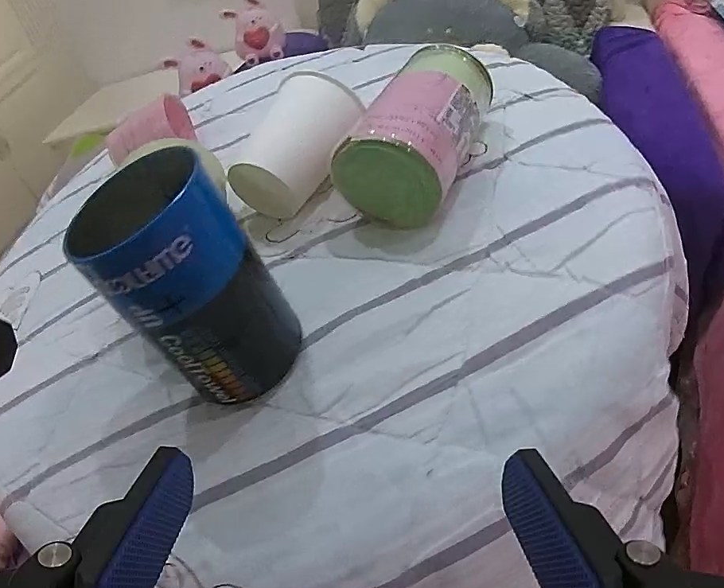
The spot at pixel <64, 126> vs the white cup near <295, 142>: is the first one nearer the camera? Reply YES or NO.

NO

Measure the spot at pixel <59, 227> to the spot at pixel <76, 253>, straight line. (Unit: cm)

29.6 cm

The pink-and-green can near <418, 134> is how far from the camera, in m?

0.248 m

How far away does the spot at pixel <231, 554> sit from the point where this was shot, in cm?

17.6 cm

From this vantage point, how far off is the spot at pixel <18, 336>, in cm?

30.7 cm

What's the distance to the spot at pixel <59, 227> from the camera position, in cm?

40.2 cm

